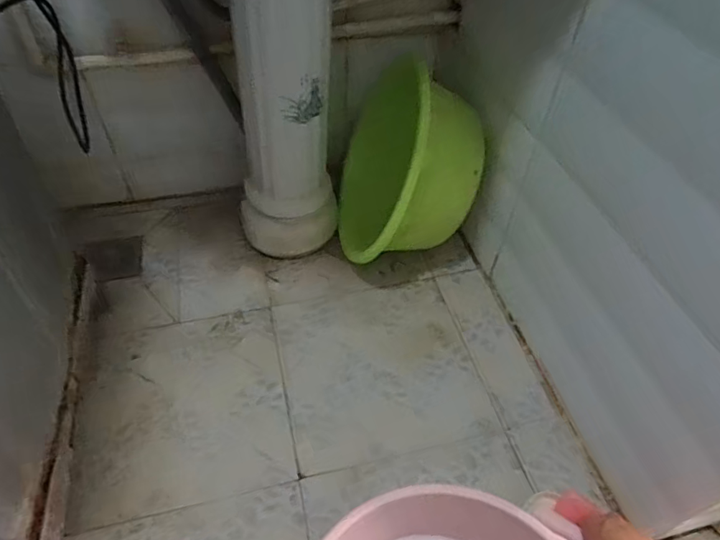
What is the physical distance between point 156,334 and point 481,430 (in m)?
0.54

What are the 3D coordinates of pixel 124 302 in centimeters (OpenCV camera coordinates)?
(-41.6, 5.7, 87.2)

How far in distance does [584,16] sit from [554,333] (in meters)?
0.43

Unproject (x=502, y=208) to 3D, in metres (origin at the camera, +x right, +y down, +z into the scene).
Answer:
(0.238, -0.102, 0.822)

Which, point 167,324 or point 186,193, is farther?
point 186,193

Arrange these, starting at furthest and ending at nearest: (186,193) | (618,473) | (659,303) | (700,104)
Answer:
(186,193)
(618,473)
(659,303)
(700,104)

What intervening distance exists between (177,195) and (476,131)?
0.62 meters

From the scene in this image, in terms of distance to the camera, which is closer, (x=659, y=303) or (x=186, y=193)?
(x=659, y=303)

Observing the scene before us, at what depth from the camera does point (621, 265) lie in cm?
58.8

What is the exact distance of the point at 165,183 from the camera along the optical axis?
1.04m

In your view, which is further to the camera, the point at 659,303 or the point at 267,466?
the point at 267,466

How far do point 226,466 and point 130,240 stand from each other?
51.0 centimetres

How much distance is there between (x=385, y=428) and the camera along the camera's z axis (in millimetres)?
709

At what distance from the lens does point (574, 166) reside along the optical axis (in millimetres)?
635

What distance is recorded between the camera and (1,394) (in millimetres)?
502

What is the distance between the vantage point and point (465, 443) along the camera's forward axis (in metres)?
0.72

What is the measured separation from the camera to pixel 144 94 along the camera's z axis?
956 millimetres

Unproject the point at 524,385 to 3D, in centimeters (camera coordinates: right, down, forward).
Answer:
(26.0, 18.2, 77.7)

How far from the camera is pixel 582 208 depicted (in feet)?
2.09

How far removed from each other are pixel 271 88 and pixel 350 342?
0.42 m

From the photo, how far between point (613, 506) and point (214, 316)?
0.66m

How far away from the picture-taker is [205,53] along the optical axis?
80.8 centimetres

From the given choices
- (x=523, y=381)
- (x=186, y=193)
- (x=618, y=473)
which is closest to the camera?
(x=618, y=473)
